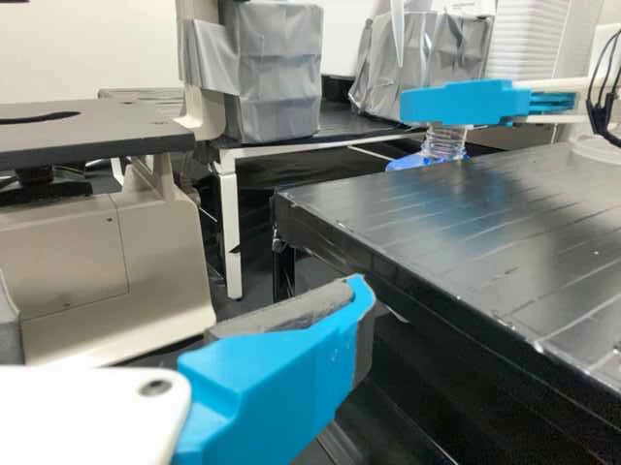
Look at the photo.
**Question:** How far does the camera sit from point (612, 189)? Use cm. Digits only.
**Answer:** 28.9

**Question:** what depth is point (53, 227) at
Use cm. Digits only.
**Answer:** 30.4

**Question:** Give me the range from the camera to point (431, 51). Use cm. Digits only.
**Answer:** 43.5

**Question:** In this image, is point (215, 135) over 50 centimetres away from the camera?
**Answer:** no

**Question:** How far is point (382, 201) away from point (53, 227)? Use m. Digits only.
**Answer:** 0.232

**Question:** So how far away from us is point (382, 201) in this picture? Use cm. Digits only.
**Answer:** 25.5

